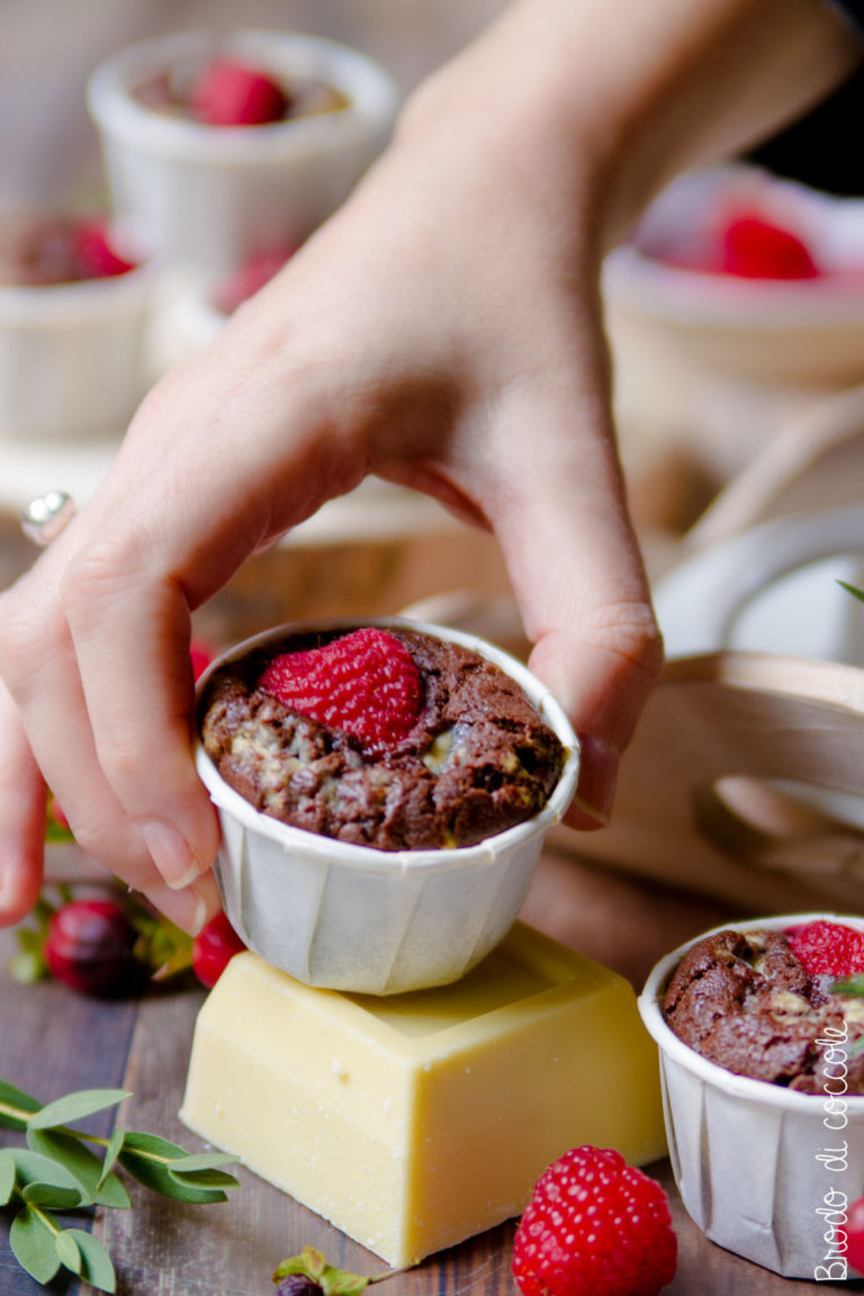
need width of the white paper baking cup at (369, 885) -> 5.8 cm wide.
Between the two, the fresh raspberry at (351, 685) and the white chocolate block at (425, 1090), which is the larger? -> The white chocolate block is the larger one.
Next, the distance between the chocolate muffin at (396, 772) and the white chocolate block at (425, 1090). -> Somewhere around 4.9 cm.
